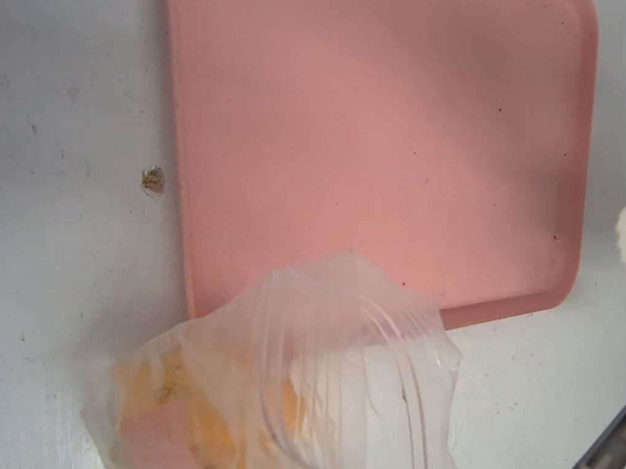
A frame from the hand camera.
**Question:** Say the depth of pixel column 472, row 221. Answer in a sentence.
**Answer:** It's 0.290 meters away.

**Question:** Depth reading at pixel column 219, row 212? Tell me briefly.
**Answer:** 0.206 meters or so.

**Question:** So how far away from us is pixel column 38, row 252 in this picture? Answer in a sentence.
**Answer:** It's about 0.174 meters away.

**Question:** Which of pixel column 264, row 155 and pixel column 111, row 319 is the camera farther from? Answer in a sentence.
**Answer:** Pixel column 264, row 155, it's more distant.

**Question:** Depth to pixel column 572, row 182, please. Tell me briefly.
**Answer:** Roughly 0.339 meters.

